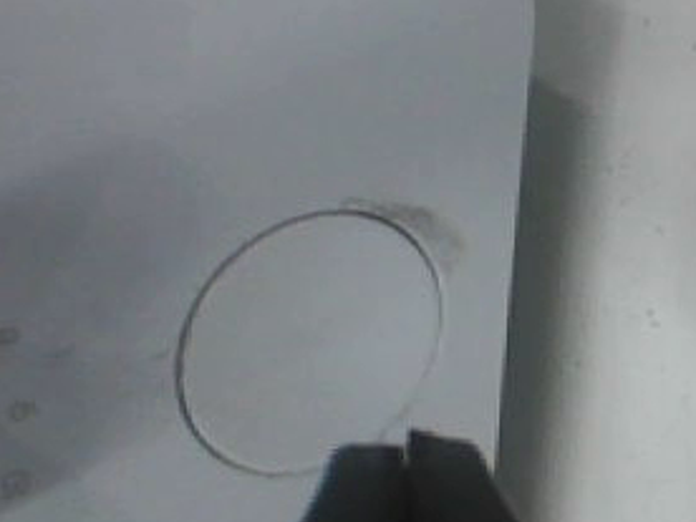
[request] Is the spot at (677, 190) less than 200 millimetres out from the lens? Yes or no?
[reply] Yes.
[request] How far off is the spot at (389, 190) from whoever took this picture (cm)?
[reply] Roughly 15.2 centimetres.
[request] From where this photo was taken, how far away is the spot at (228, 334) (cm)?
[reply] Roughly 14.9 centimetres.
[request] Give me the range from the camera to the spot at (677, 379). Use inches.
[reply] Roughly 6.5 inches.
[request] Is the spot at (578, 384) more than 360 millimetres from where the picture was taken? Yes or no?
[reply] No.
